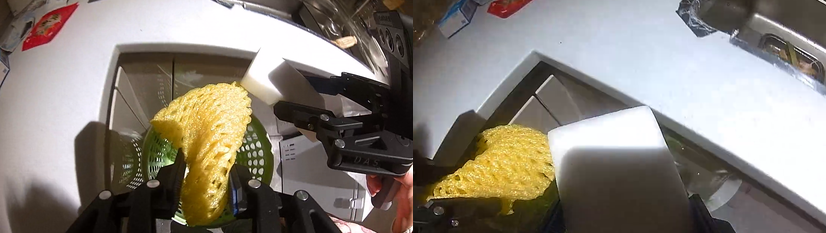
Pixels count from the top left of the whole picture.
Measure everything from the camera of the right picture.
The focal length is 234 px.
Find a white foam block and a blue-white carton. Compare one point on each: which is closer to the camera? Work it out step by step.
White foam block: at (623, 205), depth ~ 10.5 cm
Blue-white carton: at (456, 18), depth ~ 30.8 cm
Comparison: 10.5 < 30.8
Answer: white foam block
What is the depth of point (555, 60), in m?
0.212
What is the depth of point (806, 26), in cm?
36.4
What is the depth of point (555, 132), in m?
0.125
